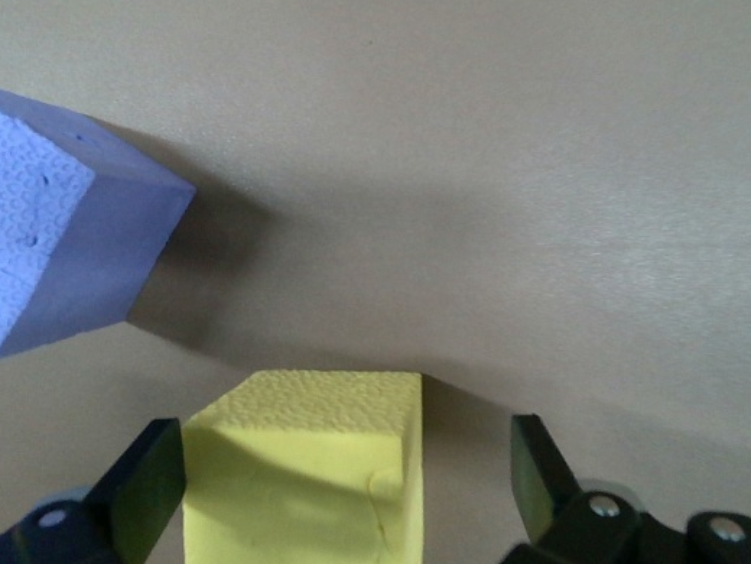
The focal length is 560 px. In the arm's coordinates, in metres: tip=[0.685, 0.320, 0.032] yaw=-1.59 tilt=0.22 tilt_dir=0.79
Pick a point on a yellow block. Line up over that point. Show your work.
Yellow block: pixel (305, 459)
Spot straight below the gripper: (347, 425)
Gap right in the picture ≈ -0.005 m
Gap up in the picture ≈ 0.000 m
Picture right, in the arm's axes = (cos(yaw), sin(yaw)) = (cos(-1.59), sin(-1.59)) = (-0.019, -1.000)
Picture up, in the arm's axes = (-sin(yaw), cos(yaw)) = (1.000, -0.019)
Move = gap right × picture right + gap up × picture up = -0.005 × (-0.019, -1.000) + 0.000 × (1.000, -0.019) = (0.000, 0.005) m
Goal = tip + move = (0.685, 0.320) + (0.000, 0.005) = (0.685, 0.325) m
Length of the move = √(0.000² + 0.005²) = 0.005 m
Lined up to begin with (within 0.02 m)? 0.005 < 0.02, so yes
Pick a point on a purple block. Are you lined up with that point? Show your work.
Purple block: pixel (49, 220)
Spot straight below the gripper: (347, 425)
Gap right in the picture ≈ -0.074 m
Gap up in the picture ≈ 0.061 m
Picture right, in the arm's axes = (cos(yaw), sin(yaw)) = (cos(-1.59), sin(-1.59)) = (-0.019, -1.000)
Picture up, in the arm's axes = (-sin(yaw), cos(yaw)) = (1.000, -0.019)
Move = gap right × picture right + gap up × picture up = -0.074 × (-0.019, -1.000) + 0.061 × (1.000, -0.019) = (0.062, 0.073) m
Goal = tip + move = (0.685, 0.320) + (0.062, 0.073) = (0.747, 0.393) m
Length of the move = √(0.062² + 0.073²) = 0.096 m
Lined up (within 0.02 m)? 0.096 ≥ 0.02, so no
